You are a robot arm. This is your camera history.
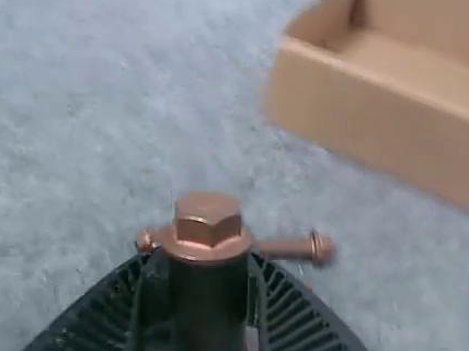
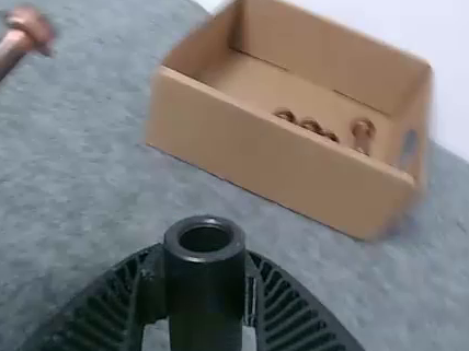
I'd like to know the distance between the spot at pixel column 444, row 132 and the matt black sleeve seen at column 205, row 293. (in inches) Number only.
16.5
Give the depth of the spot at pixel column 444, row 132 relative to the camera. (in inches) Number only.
18.7
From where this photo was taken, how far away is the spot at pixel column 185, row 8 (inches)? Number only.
21.1
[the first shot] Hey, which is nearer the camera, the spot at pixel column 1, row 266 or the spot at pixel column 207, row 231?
spot at pixel column 207, row 231
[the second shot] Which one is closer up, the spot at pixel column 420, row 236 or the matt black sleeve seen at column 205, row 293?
matt black sleeve seen at column 205, row 293
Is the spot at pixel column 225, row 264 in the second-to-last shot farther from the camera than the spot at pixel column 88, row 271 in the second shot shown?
no
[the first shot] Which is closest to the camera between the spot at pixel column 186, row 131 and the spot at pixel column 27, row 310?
spot at pixel column 27, row 310
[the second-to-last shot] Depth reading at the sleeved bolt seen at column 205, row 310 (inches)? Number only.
4.5
